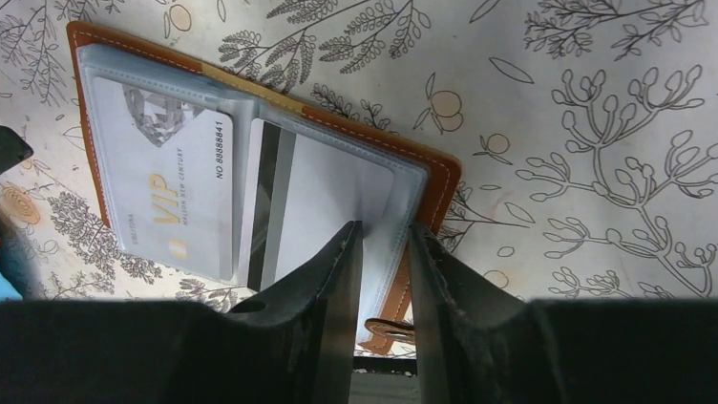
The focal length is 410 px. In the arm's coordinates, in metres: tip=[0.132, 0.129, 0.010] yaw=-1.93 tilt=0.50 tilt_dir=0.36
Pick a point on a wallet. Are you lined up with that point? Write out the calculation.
Wallet: pixel (238, 172)
Going straight down, the gripper lands at: (386, 227)
Error right in the picture ~ -0.058 m
Error up in the picture ~ 0.016 m
Picture right, in the arm's axes = (cos(yaw), sin(yaw)) = (cos(-1.93), sin(-1.93)) = (-0.352, -0.936)
Picture up, in the arm's axes = (-sin(yaw), cos(yaw)) = (0.936, -0.352)
Move = error right * picture right + error up * picture up = -0.058 * (-0.352, -0.936) + 0.016 * (0.936, -0.352) = (0.035, 0.049) m
New position = tip + move = (0.132, 0.129) + (0.035, 0.049) = (0.167, 0.178) m
Distance to move = sqrt(0.035**2 + 0.049**2) = 0.060 m
Lined up (within 0.02 m)? 0.060 >= 0.02, so no
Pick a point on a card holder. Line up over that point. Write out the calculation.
Card holder: pixel (426, 172)
Going straight down, the gripper lands at: (386, 227)
Error right in the picture ~ 0.013 m
Error up in the picture ~ 0.023 m
Picture right, in the arm's axes = (cos(yaw), sin(yaw)) = (cos(-1.93), sin(-1.93)) = (-0.352, -0.936)
Picture up, in the arm's axes = (-sin(yaw), cos(yaw)) = (0.936, -0.352)
Move = error right * picture right + error up * picture up = 0.013 * (-0.352, -0.936) + 0.023 * (0.936, -0.352) = (0.017, -0.020) m
New position = tip + move = (0.132, 0.129) + (0.017, -0.020) = (0.149, 0.109) m
Distance to move = sqrt(0.017**2 + (-0.020)**2) = 0.026 m
Lined up to begin with (within 0.02 m)? 0.026 >= 0.02, so no
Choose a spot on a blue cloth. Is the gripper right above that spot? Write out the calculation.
Blue cloth: pixel (2, 288)
Going straight down, the gripper lands at: (386, 227)
Error right in the picture ~ -0.255 m
Error up in the picture ~ -0.097 m
Picture right, in the arm's axes = (cos(yaw), sin(yaw)) = (cos(-1.93), sin(-1.93)) = (-0.352, -0.936)
Picture up, in the arm's axes = (-sin(yaw), cos(yaw)) = (0.936, -0.352)
Move = error right * picture right + error up * picture up = -0.255 * (-0.352, -0.936) + (-0.097) * (0.936, -0.352) = (-0.001, 0.273) m
New position = tip + move = (0.132, 0.129) + (-0.001, 0.273) = (0.131, 0.402) m
Distance to move = sqrt((-0.001)**2 + 0.273**2) = 0.273 m
Lined up (within 0.02 m)? 0.273 >= 0.02, so no
